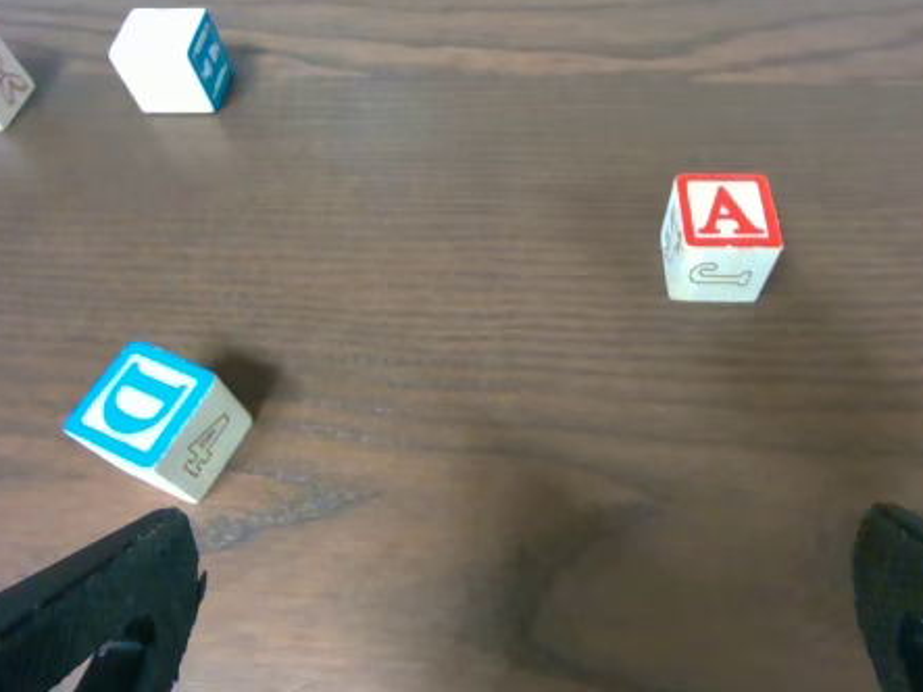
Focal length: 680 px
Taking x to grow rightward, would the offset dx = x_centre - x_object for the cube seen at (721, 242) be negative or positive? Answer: negative
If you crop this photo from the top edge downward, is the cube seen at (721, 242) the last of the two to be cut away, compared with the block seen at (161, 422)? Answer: no
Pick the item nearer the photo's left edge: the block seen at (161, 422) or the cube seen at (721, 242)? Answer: the block
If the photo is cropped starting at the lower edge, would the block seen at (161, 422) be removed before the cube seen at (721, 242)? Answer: yes
